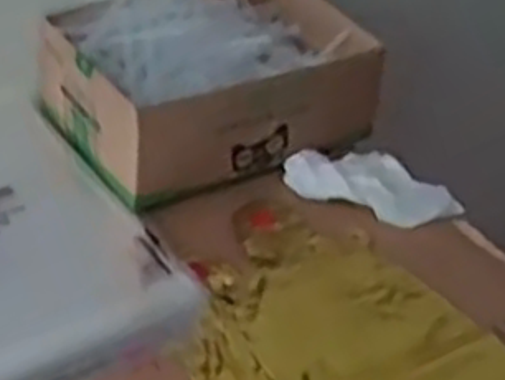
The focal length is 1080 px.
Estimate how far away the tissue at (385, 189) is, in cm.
65.4
